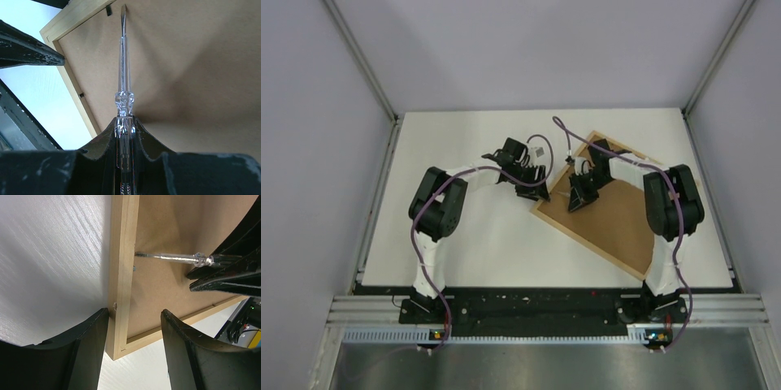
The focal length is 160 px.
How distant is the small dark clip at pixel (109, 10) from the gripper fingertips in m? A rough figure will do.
0.09 m
